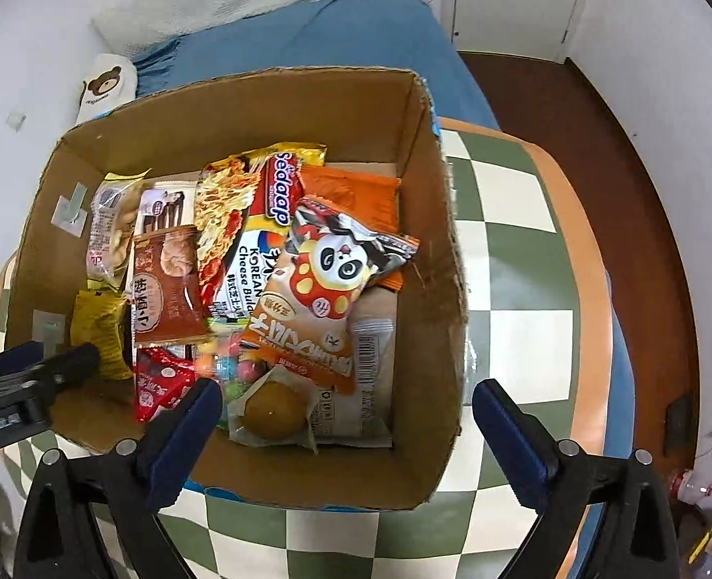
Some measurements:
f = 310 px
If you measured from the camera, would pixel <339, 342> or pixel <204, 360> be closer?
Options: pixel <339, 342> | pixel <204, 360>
pixel <339, 342>
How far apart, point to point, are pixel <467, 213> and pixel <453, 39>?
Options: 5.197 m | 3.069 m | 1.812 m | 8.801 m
1.812 m
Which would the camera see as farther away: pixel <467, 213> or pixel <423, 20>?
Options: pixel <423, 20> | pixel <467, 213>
pixel <423, 20>
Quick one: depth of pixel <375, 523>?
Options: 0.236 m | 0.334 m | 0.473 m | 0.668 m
0.236 m
